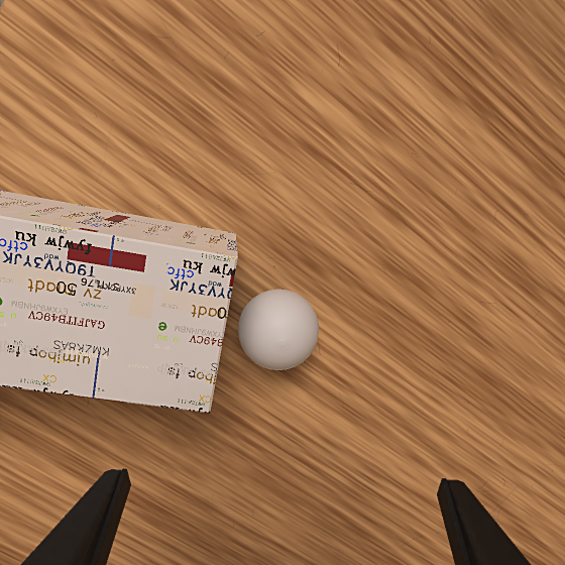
From the camera, how far is the ball near column 278, row 329? Tell me briefly. -> Measured from the camera, the ball near column 278, row 329 is 22 cm away.
How far does the camera sit from the box near column 111, row 304? Tell me briefly. -> Along the camera's viewing axis, the box near column 111, row 304 is 17 cm out.
From where this photo was taken, how far away is the spot at pixel column 262, row 500? Tell me briefly. -> Measured from the camera, the spot at pixel column 262, row 500 is 28 cm away.
